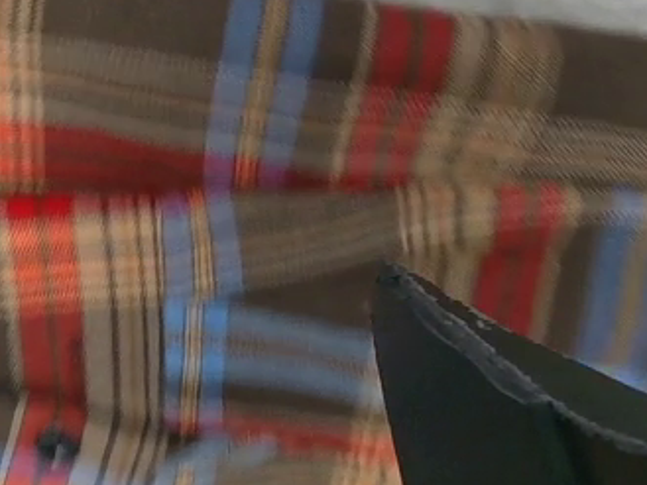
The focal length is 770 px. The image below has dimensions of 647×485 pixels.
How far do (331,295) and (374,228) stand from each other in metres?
0.021

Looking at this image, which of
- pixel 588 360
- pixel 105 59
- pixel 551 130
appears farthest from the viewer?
pixel 588 360

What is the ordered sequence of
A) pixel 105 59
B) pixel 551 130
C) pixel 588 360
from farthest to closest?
pixel 588 360 > pixel 551 130 > pixel 105 59

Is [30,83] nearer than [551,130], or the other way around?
[30,83]

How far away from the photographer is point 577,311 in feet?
0.733

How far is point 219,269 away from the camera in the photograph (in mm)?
203

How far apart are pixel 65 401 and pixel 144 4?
0.107 m

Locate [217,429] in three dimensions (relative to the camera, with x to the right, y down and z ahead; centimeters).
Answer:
(-3.0, 5.2, 21.5)

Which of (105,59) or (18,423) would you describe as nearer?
(105,59)

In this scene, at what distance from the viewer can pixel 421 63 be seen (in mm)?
181

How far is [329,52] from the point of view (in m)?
0.178

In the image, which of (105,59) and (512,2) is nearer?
(105,59)

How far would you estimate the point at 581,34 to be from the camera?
189 millimetres

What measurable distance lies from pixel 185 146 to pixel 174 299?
4.3 centimetres

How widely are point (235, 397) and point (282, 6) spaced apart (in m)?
0.105

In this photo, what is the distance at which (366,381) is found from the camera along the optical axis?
0.222m

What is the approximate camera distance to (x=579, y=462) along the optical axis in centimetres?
7.5

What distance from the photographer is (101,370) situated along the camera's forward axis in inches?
7.99

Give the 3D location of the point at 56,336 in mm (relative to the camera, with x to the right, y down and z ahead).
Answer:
(-71, 25, 198)

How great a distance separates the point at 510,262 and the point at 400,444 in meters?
0.092

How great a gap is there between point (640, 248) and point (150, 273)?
129 millimetres

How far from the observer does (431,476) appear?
0.118 metres

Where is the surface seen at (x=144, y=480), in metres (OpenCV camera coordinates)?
(-0.050, 0.067, 0.216)
